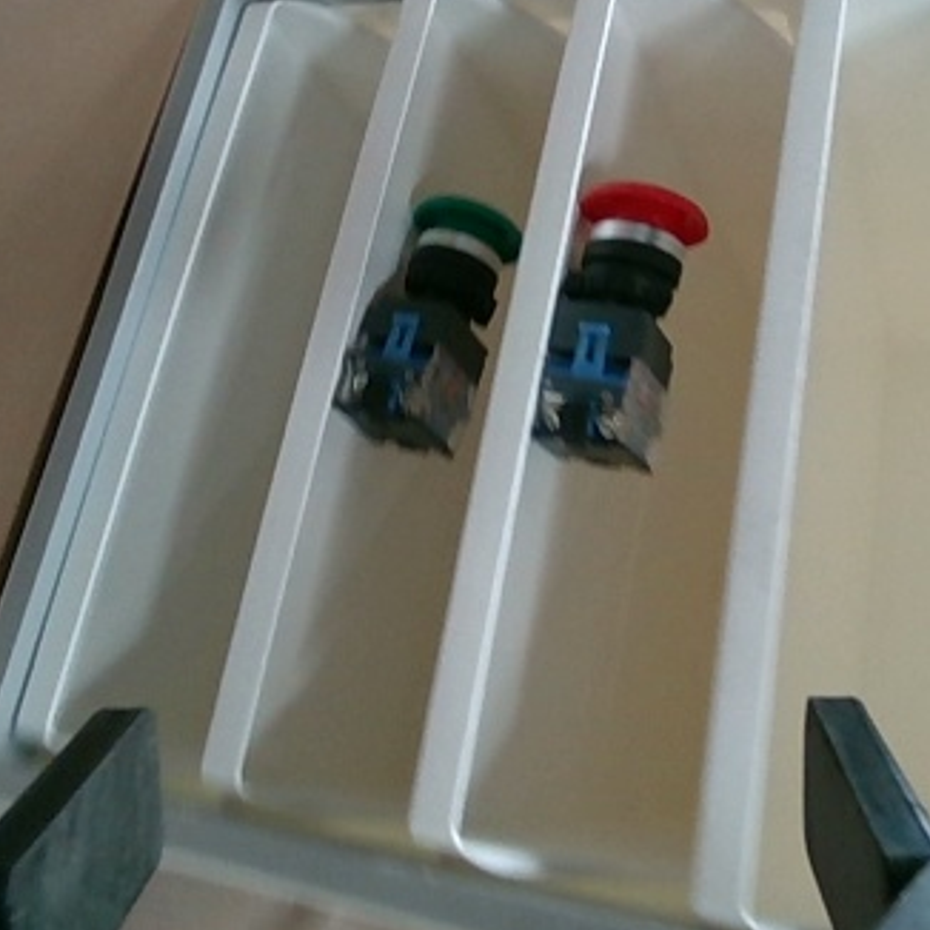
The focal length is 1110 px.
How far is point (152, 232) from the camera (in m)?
0.36
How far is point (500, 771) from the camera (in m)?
0.28
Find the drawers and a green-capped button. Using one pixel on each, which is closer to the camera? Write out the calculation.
Drawers: pixel (480, 811), depth: about 26.8 cm
Green-capped button: pixel (440, 326), depth: about 33.3 cm
Comparison: 26.8 < 33.3
Closer: drawers
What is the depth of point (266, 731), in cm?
30.2
